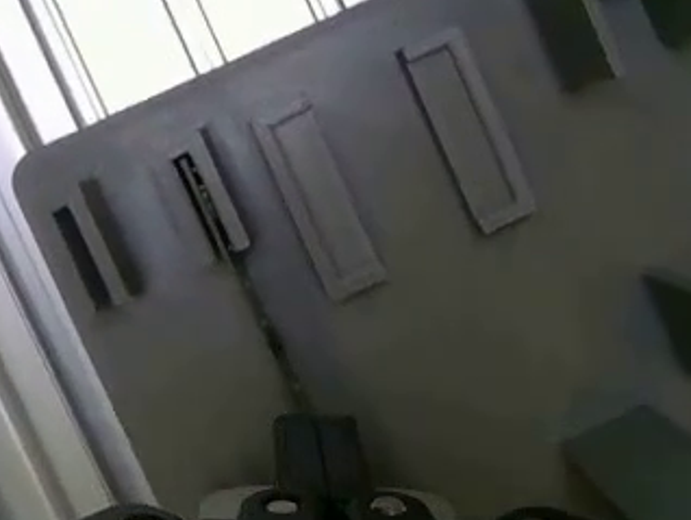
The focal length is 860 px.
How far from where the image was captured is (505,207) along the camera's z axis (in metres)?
0.25

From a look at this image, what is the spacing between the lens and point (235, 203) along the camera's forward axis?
0.820 feet

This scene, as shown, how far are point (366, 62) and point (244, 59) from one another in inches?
1.41

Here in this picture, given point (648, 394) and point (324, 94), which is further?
point (648, 394)

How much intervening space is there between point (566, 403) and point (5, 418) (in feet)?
0.56

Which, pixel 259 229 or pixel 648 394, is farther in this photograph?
pixel 648 394

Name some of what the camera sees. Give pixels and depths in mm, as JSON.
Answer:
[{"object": "tray", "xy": [494, 342], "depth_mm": 264}, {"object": "ram", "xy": [257, 310], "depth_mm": 255}]

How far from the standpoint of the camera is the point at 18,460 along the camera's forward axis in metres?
0.26

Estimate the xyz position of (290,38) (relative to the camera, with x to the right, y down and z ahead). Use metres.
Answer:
(-0.016, -0.066, 0.249)

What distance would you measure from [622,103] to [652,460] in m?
0.10

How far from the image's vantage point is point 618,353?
26.9 cm

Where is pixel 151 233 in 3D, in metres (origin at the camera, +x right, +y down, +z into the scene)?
(-0.057, -0.008, 0.249)

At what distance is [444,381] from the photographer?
0.26m

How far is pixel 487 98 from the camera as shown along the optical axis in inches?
9.66

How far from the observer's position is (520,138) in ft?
0.84

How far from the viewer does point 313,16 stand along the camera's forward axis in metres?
0.26

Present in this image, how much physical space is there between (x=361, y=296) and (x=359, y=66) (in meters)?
0.07
